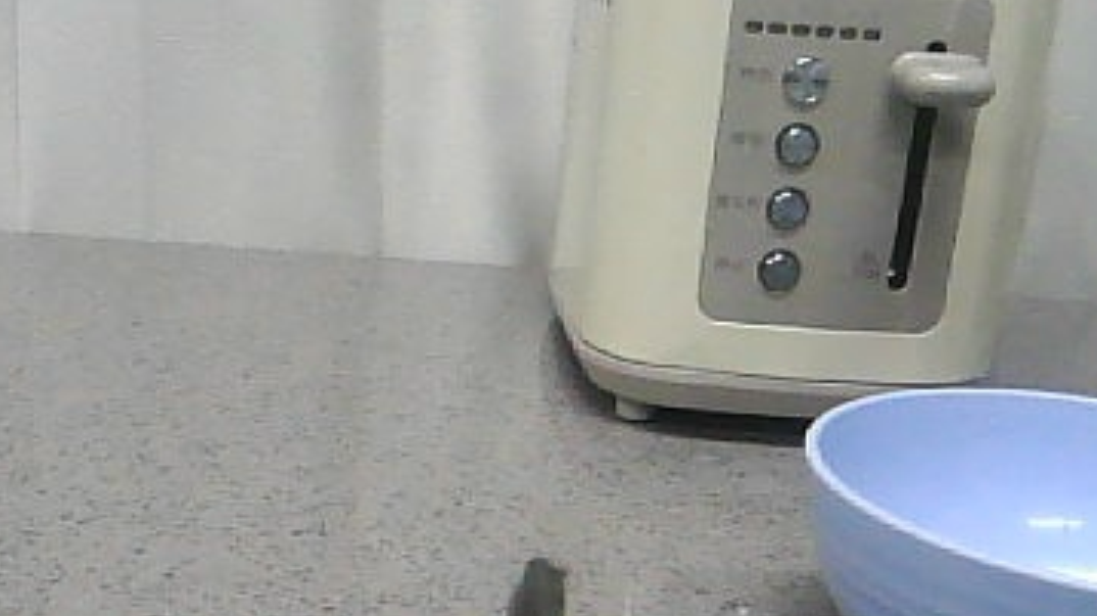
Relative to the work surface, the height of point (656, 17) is 138 mm.
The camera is 168 mm above the work surface.
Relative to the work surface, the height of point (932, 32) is 139 mm.
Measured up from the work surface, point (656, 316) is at 43 mm.
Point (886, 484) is 36 mm above the work surface.
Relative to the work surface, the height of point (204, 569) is 0 mm.
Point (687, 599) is 0 mm above the work surface.
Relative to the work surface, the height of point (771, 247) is 70 mm.
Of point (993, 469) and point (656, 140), point (993, 469) is lower.
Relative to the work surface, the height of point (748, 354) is 33 mm.
